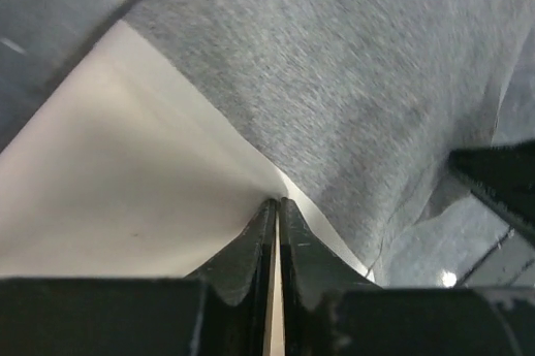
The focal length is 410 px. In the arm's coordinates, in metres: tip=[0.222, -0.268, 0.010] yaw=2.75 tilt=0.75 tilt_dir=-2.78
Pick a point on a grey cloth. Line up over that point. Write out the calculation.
Grey cloth: pixel (353, 38)
Where the gripper would land: (276, 210)
Gap right in the picture ≈ 0.036 m
Gap up in the picture ≈ 0.058 m
Picture right, in the arm's axes = (cos(yaw), sin(yaw)) = (cos(2.75), sin(2.75)) = (-0.924, 0.382)
Picture up, in the arm's axes = (-sin(yaw), cos(yaw)) = (-0.382, -0.924)
Move = gap right · picture right + gap up · picture up = 0.036 · (-0.924, 0.382) + 0.058 · (-0.382, -0.924) = (-0.055, -0.040) m
Goal = tip + move = (0.222, -0.268) + (-0.055, -0.040) = (0.167, -0.308) m
Length of the move = √((-0.055)² + (-0.040)²) = 0.068 m
Lined up to begin with (within 0.02 m)? 0.068 ≥ 0.02, so no
